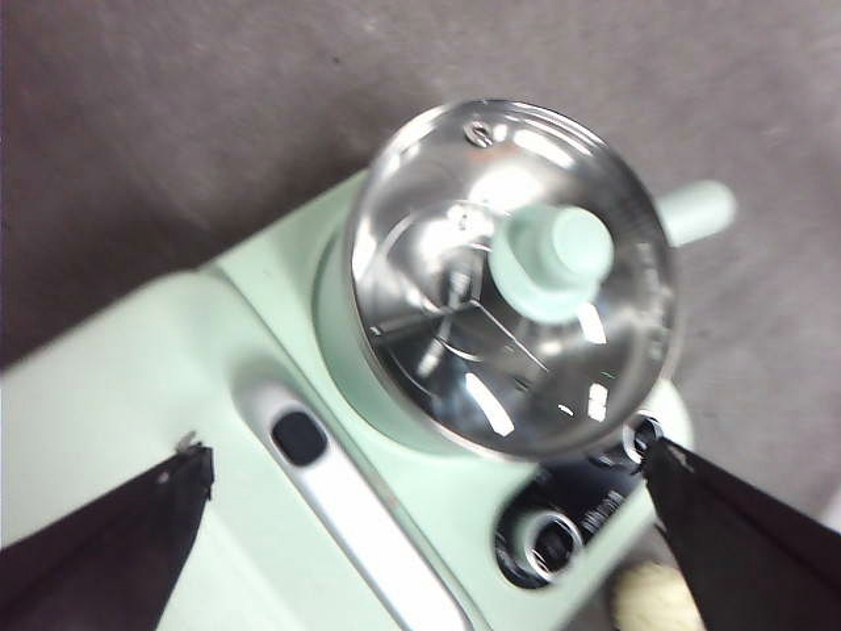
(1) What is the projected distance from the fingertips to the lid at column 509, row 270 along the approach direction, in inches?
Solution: 4.6
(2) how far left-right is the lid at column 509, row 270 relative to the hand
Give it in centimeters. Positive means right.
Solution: 2.9
